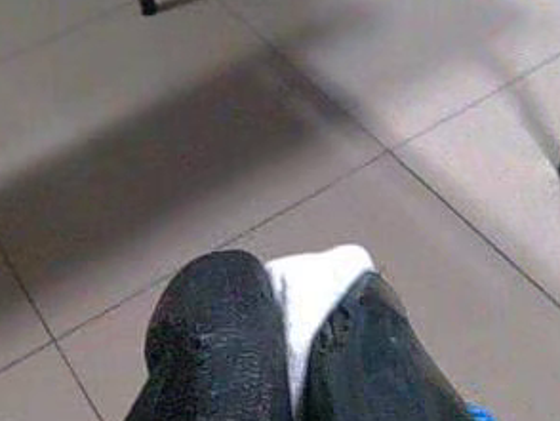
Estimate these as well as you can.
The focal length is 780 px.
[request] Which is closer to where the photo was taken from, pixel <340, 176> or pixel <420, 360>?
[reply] pixel <420, 360>
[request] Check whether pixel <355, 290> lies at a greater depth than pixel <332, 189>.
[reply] no
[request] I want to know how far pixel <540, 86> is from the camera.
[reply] 1.235 m
